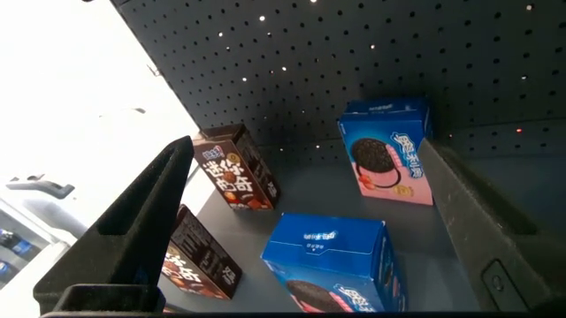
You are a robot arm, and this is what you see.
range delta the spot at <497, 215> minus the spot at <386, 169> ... -11.0 inches
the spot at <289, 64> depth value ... 16.0 inches
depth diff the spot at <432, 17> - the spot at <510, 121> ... -1.9 inches
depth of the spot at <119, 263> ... 2.8 inches
